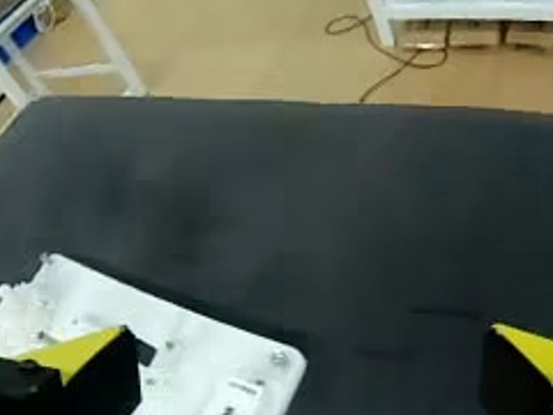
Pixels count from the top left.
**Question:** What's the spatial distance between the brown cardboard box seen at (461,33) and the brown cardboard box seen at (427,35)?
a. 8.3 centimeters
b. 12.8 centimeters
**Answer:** b. 12.8 centimeters

